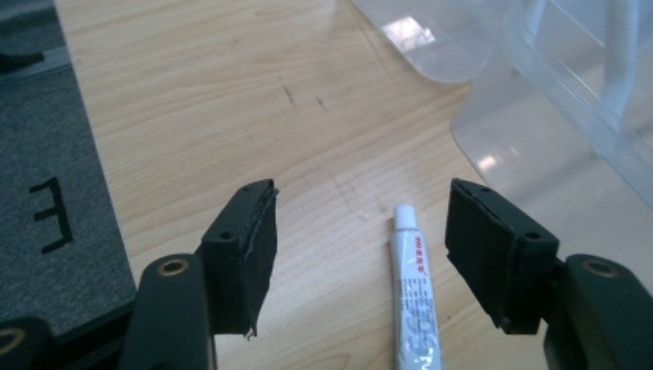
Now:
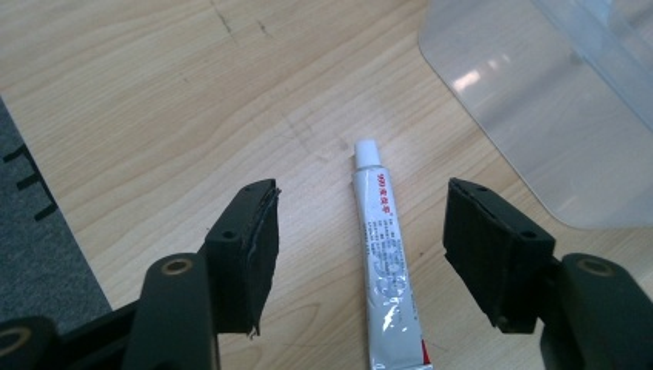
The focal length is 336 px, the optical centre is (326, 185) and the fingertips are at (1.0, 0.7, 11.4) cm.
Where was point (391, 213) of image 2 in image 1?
[425, 273]
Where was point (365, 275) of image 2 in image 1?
[397, 330]
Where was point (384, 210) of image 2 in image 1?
[419, 269]
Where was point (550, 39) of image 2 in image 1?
[570, 137]
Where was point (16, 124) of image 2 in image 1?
[100, 155]
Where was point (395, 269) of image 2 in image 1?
[426, 327]
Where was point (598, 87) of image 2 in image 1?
[610, 182]
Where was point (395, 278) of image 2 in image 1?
[425, 336]
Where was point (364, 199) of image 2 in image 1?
[401, 257]
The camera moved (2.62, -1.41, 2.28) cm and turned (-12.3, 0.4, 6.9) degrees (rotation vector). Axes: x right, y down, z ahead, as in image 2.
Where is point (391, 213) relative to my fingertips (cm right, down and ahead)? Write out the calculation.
Same point in image 1: (425, 273)
Lens distortion: small
Corrected for the turn = (425, 273) rotated by (12.3, -0.4, -6.9) degrees = (425, 187)
Disparity in x = 425 - 391 = 34 px
Pixels from centre = 425 - 326 = 99 px
Depth = (focal length * move right - pixels from centre * move ahead) / disparity = (336 * 2.62 - 99 * 2.28) / 34 = (880.32 - 225.72) / 34 = 654.6 / 34 = 19.3 cm
Right of the camera = (x - centre x) * depth / focal length = (391 - 326) * 19.3 / 336 = 3.7 cm
Down from the camera = (y - centre y) * depth / focal length = (213 - 185) * 19.3 / 336 = 1.6 cm
From the fingertips = (right, down, depth) - fingertips = (3.7, 1.6, 19.3) - (1.0, 0.7, 11.4) = (2.7, 0.9, 7.9) cm
Would the fingertips close on that exact spot? no
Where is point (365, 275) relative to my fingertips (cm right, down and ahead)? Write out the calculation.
Same point in image 1: (397, 330)
Lens distortion: small
Corrected for the turn = (397, 330) rotated by (12.3, -0.4, -6.9) degrees = (402, 242)
Disparity in x = 402 - 365 = 37 px
Pixels from centre = 402 - 326 = 76 px
Depth = (focal length * move right - pixels from centre * move ahead) / disparity = (336 * 2.62 - 76 * 2.28) / 37 = (880.32 - 173.28) / 37 = 707.04 / 37 = 19.1 cm
Right of the camera = (x - centre x) * depth / focal length = (365 - 326) * 19.1 / 336 = 2.2 cm
Down from the camera = (y - centre y) * depth / focal length = (275 - 185) * 19.1 / 336 = 5.1 cm
From the fingertips = (right, down, depth) - fingertips = (2.2, 5.1, 19.1) - (1.0, 0.7, 11.4) = (1.2, 4.4, 7.7) cm
Would the fingertips close on that exact spot? no
